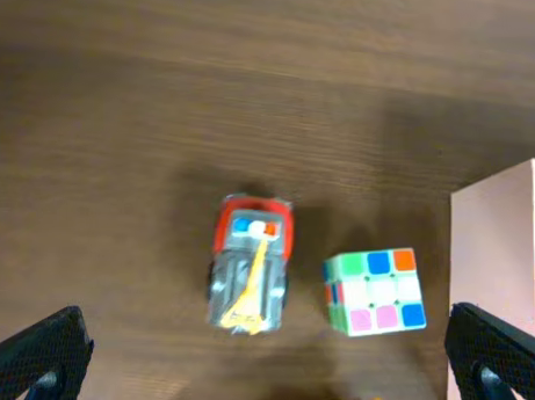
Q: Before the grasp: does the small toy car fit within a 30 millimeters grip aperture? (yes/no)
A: no
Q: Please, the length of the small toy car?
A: 94 millimeters
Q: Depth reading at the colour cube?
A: 266 millimeters
